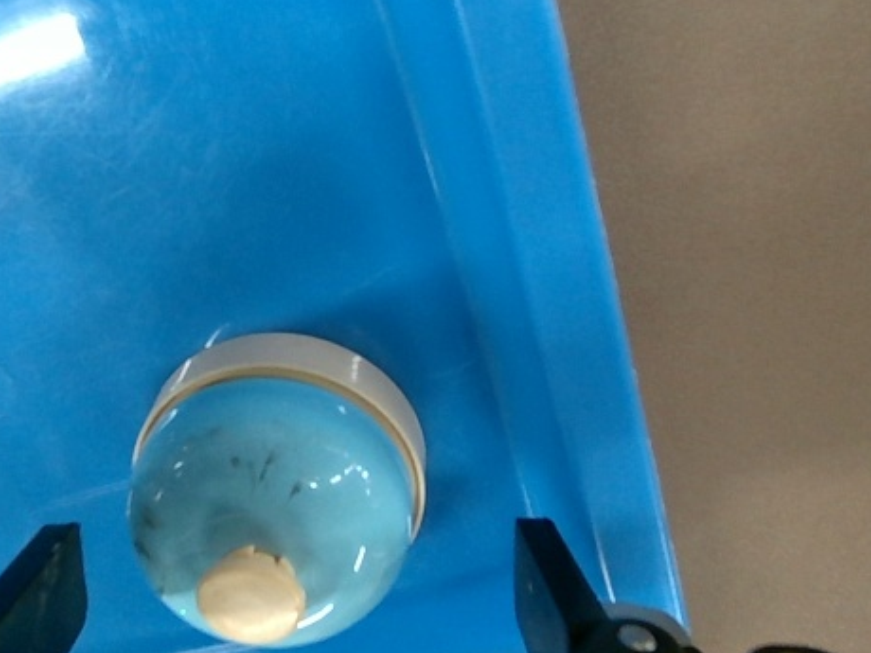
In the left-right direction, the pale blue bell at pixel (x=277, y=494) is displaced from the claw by 2 mm to the left.
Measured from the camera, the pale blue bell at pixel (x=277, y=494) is 133 mm away.
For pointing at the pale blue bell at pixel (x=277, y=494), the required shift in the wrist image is up.
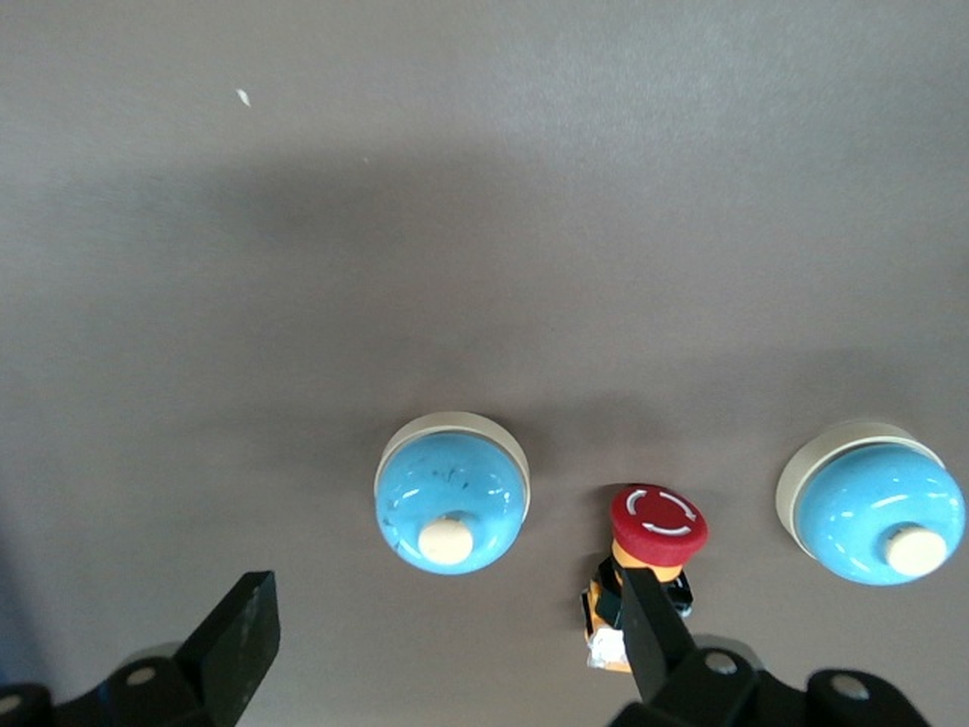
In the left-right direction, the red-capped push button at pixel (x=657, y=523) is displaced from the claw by 77 mm to the right.
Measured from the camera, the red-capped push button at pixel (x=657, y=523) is 227 mm away.
